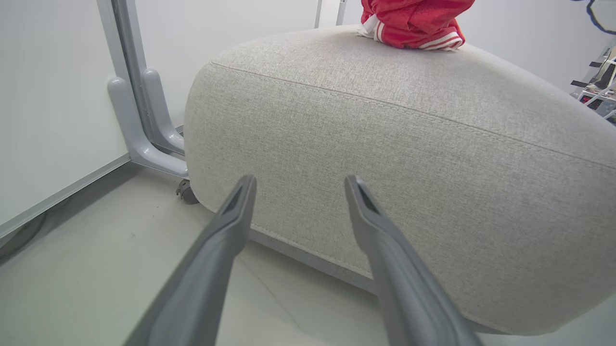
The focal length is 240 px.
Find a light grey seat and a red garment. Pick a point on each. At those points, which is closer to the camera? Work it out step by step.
Light grey seat: pixel (480, 153), depth ≈ 20.6 cm
Red garment: pixel (414, 23), depth ≈ 28.8 cm
Comparison: 20.6 < 28.8
Answer: light grey seat
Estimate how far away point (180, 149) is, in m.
0.58
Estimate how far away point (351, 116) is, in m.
0.23
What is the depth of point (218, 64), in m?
0.29
